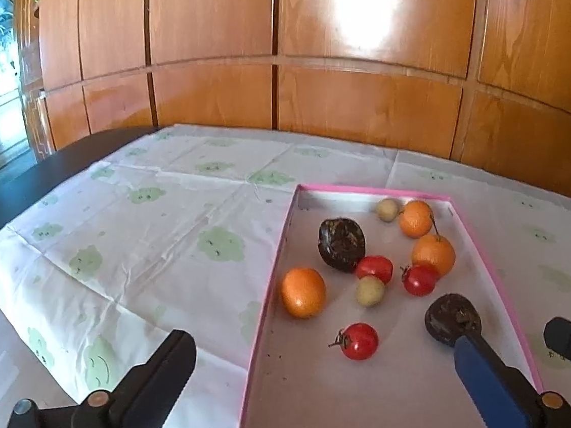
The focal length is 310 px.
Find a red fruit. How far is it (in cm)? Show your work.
Location: (372, 266)
Opposite edges: (357, 264), (392, 271)
Size in the image = √((392 − 357)² + (271 − 264)²) = 36 px
Actual size ≈ 3.0 cm
Depth = focal length × actual size / size in the image = 310 × 3.0 / 36 = 25.8 cm
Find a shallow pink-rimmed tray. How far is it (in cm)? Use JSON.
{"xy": [398, 414], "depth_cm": 17.2}
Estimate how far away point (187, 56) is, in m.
0.584
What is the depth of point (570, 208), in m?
0.443
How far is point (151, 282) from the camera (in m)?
0.255
